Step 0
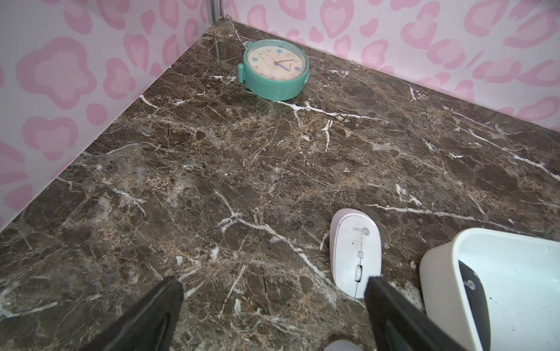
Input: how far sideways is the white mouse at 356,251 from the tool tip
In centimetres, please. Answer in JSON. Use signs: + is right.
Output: {"right_cm": 9.5}
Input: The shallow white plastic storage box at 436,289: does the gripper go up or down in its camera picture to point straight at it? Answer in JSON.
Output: {"answer": "down"}
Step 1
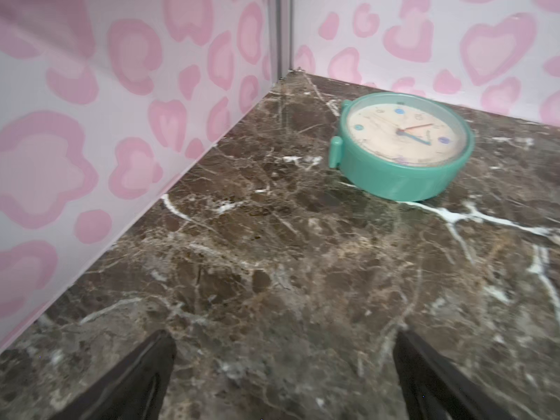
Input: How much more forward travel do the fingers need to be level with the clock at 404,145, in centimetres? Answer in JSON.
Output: {"answer_cm": 15.6}
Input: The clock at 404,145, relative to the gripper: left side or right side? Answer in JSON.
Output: {"answer": "right"}
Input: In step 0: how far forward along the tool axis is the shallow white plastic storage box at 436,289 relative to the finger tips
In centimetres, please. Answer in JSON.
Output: {"answer_cm": 7.3}
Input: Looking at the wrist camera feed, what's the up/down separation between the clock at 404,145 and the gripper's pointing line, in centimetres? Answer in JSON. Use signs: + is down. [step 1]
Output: {"down_cm": -3.9}
